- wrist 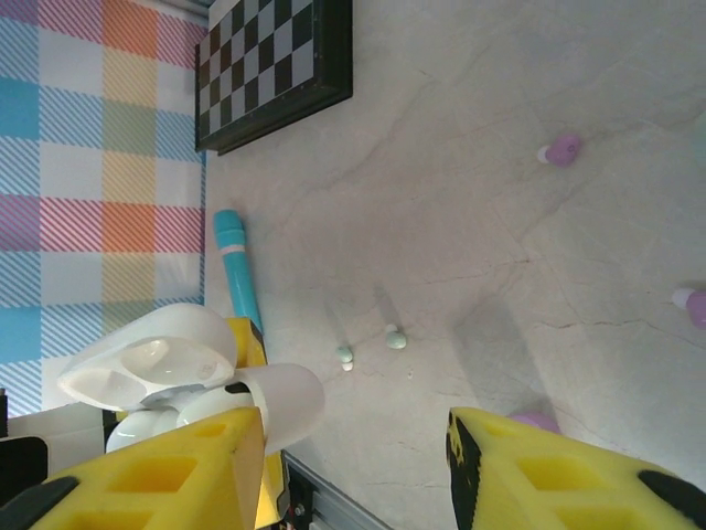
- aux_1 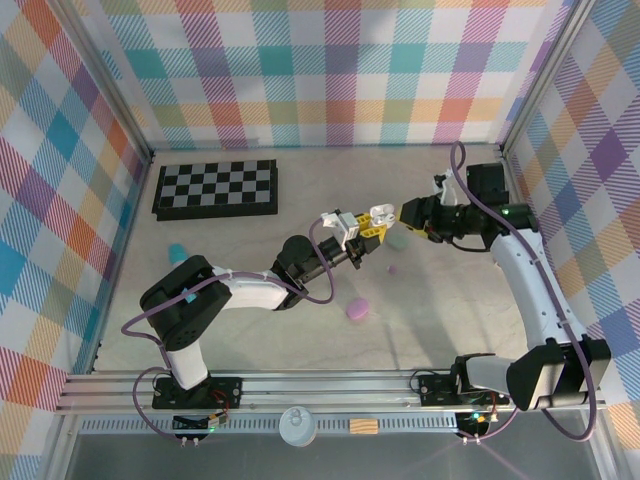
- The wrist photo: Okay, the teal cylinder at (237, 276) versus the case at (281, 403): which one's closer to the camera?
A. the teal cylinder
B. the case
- B
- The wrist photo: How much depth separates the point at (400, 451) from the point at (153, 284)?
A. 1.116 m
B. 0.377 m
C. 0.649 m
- B
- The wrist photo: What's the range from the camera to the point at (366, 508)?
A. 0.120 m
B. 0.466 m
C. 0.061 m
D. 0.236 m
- B
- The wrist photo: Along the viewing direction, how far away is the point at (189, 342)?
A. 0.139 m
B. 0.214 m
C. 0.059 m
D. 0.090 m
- D
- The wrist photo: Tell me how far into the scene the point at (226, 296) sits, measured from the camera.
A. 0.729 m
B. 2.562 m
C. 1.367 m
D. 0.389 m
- A
